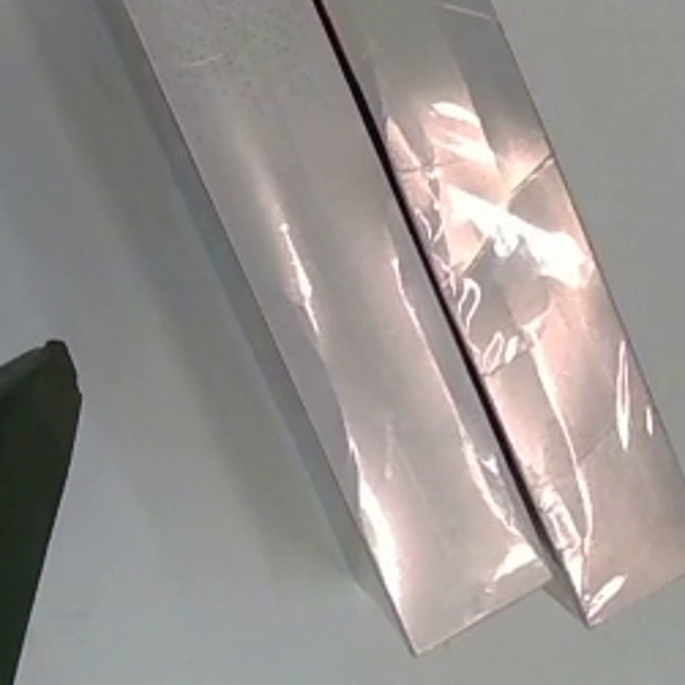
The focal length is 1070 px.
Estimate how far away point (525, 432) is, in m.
0.262
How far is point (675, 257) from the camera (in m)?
0.337
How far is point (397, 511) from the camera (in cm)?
25.2
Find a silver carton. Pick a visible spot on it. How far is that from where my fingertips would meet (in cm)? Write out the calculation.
Where the fingertips would meet: at (381, 370), depth ≈ 14.9 cm
Silver carton: at (413, 17), depth ≈ 25.4 cm
Ahead = object depth - fingertip depth = 25.4 - 14.9 = 10.5 cm
Right of the fingertips ≈ 0.6 cm
Down from the fingertips ≈ -7.1 cm
Distance = sqrt(ahead^2 + right^2 + down^2) = sqrt(10.5^2 + 0.6^2 + (-7.1)^2) = 12.7 cm
